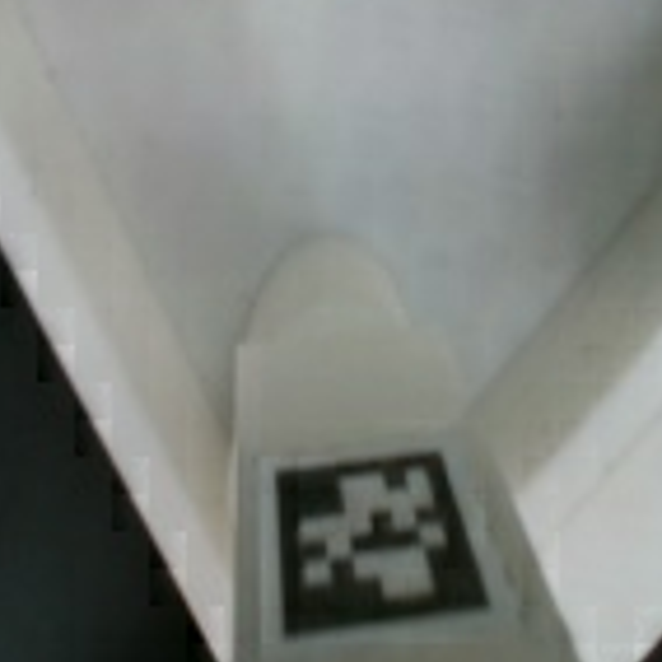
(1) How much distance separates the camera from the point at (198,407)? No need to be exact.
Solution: 13 centimetres
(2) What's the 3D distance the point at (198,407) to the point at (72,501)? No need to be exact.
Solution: 3 centimetres
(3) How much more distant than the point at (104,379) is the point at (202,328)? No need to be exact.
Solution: 3 centimetres
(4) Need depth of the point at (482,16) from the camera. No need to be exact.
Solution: 13 centimetres
